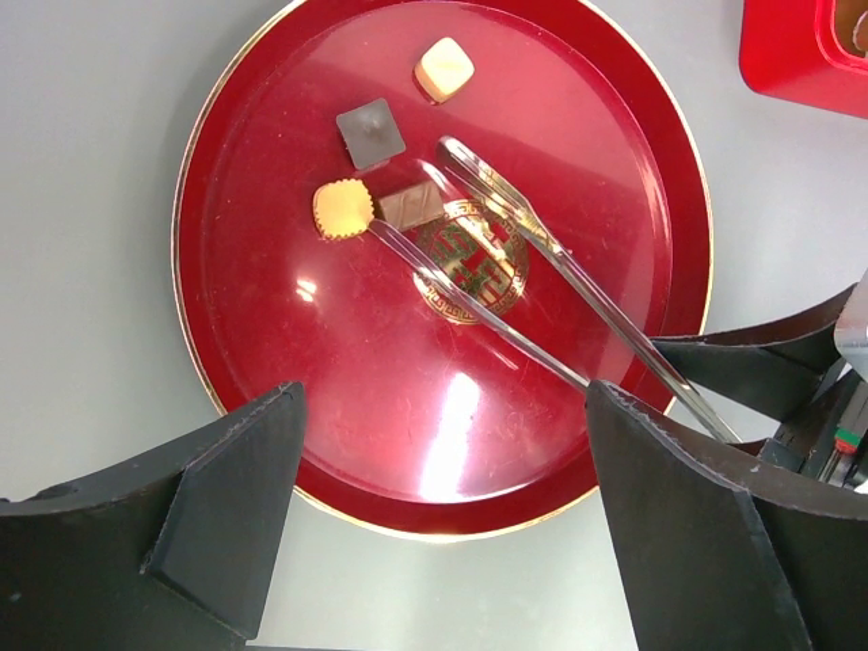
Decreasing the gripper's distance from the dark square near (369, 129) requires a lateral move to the left.
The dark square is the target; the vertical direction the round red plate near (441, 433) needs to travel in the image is up.
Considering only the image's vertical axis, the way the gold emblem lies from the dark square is down.
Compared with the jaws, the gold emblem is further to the right in the image.
